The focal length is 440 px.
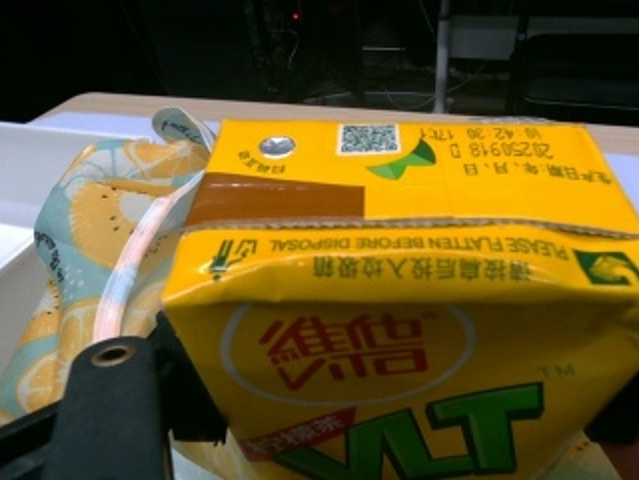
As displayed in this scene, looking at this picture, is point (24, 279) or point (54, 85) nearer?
point (24, 279)

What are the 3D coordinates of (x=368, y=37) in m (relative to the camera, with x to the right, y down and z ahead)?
(0.229, -0.935, 1.985)

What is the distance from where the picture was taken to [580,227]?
58mm

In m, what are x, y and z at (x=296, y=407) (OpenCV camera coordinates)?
(-0.004, 0.028, 0.072)

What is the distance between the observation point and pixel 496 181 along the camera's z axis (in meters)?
0.066

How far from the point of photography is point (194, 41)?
146.7 cm

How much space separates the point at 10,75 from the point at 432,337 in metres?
1.603

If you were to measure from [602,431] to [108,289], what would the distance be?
0.127m

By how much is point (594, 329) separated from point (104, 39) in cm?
164.7

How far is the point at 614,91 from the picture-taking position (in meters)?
0.892

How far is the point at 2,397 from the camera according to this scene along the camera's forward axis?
12.6 centimetres

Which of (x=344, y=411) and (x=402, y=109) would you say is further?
(x=402, y=109)

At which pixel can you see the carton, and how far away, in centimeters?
(408,301), 5.5 centimeters

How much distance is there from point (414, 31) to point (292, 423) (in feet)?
6.633

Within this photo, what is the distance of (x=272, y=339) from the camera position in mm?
62

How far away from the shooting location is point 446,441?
2.97 inches

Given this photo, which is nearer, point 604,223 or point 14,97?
point 604,223

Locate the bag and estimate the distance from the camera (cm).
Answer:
(98, 231), 15.3 cm

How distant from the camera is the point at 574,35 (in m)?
1.087
